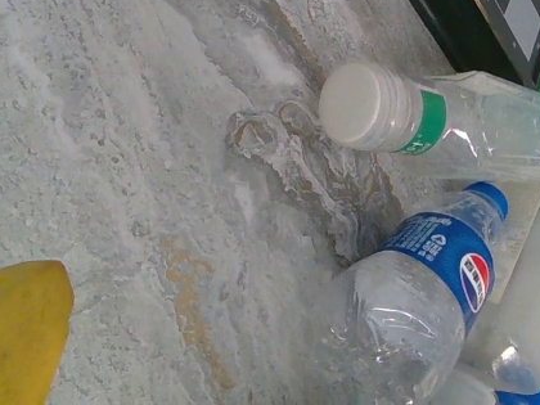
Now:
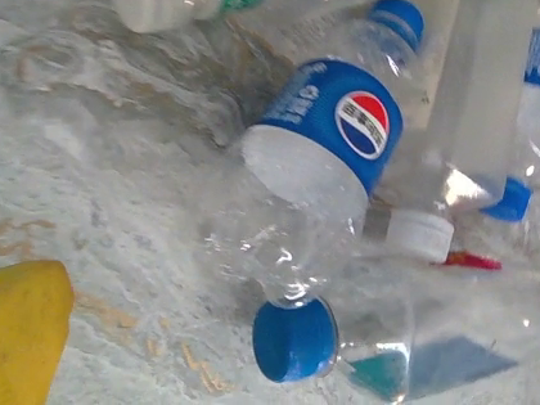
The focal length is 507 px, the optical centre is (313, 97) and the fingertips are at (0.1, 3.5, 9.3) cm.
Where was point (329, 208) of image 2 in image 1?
[439, 343]
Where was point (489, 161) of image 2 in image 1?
[538, 352]
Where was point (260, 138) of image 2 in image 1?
[398, 262]
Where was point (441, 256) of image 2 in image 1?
out of view
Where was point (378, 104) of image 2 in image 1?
[486, 270]
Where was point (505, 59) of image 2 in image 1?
out of view
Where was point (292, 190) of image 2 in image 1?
[411, 316]
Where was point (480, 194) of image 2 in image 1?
[523, 380]
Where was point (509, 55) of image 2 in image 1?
out of view
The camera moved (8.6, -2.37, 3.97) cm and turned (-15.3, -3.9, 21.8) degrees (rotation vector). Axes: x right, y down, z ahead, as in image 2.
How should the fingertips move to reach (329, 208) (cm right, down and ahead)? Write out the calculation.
Same point in image 1: (439, 343)
Lens distortion: small
With the camera's turn undone = (439, 343) rotated by (15.3, 3.9, -21.8) degrees = (519, 133)
Disparity in x = 519 - 329 = 190 px
Pixels from centre = 519 - 313 = 206 px
Depth = (focal length × move right - pixels from centre × move ahead) / disparity = (507 × 8.6 - 206 × 3.97) / 190 = (4360.2 - 817.82) / 190 = 3542.38 / 190 = 18.6 cm
Right of the camera = (x - centre x) × depth / focal length = (329 - 313) × 18.6 / 507 = 0.6 cm
Down from the camera = (y - centre y) × depth / focal length = (208 - 97) × 18.6 / 507 = 4.1 cm
From the fingertips = (right, down, depth) - fingertips = (0.6, 4.1, 18.6) - (0.1, 3.5, 9.3) = (0.5, 0.6, 9.3) cm
Between the fingers? no
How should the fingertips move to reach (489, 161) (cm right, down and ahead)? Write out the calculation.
Same point in image 1: (538, 352)
Lens distortion: small
With the camera's turn undone = (538, 352) rotated by (15.3, 3.9, -21.8) degrees = (615, 107)
Disparity in x = 615 - 489 = 126 px
Pixels from centre = 615 - 313 = 302 px
Depth = (focal length × move right - pixels from centre × move ahead) / disparity = (507 × 8.6 - 302 × 3.97) / 126 = (4360.2 - 1198.94) / 126 = 3161.26 / 126 = 25.1 cm
Right of the camera = (x - centre x) × depth / focal length = (489 - 313) × 25.1 / 507 = 8.7 cm
Down from the camera = (y - centre y) × depth / focal length = (161 - 97) × 25.1 / 507 = 3.2 cm
From the fingertips = (right, down, depth) - fingertips = (8.7, 3.2, 25.1) - (0.1, 3.5, 9.3) = (8.6, -0.3, 15.8) cm
Between the fingers? no
